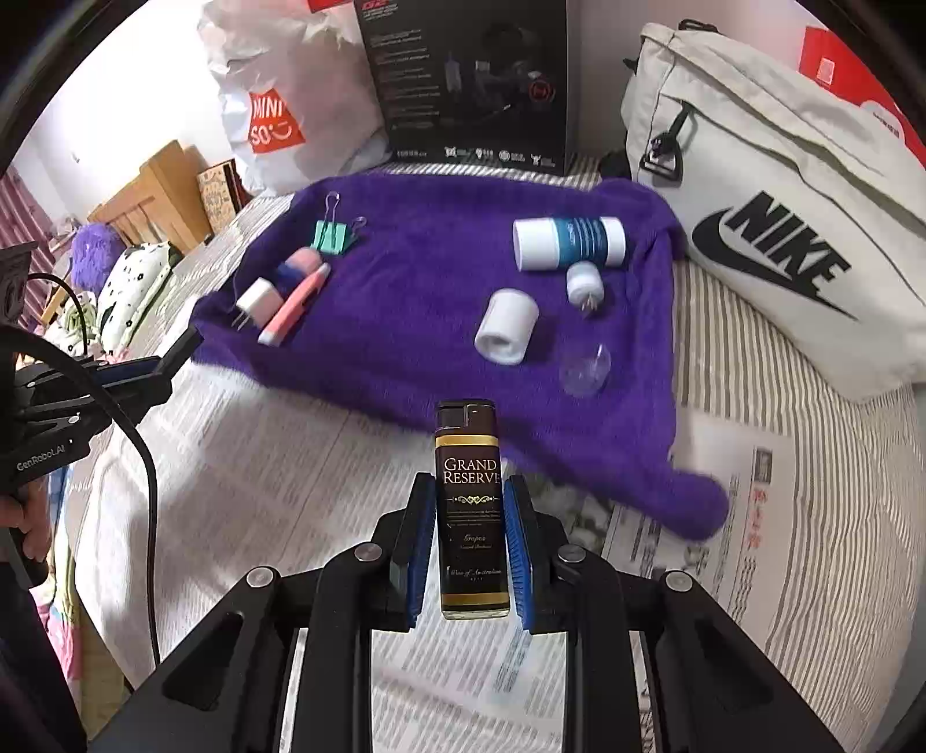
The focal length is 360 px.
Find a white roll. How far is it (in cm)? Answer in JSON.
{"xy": [509, 320], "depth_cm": 18.8}
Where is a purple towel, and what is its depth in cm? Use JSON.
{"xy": [384, 343], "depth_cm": 22.5}
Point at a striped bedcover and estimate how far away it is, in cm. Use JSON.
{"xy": [741, 354], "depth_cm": 19.7}
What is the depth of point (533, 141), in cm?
29.2
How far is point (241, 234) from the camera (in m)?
0.354
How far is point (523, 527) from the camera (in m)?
0.089
